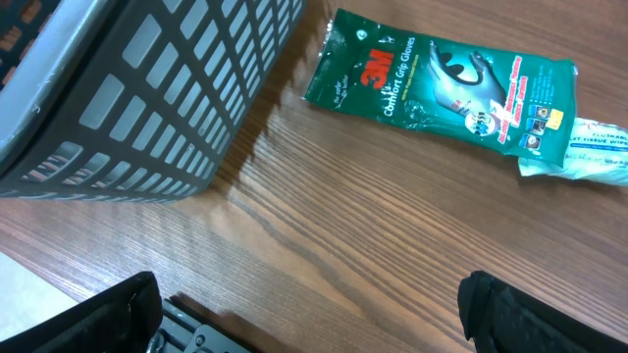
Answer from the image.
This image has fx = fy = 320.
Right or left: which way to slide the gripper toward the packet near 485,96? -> right
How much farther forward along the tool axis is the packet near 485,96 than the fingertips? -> ~0.305 m
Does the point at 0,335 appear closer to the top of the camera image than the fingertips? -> no
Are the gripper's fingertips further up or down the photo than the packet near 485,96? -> down
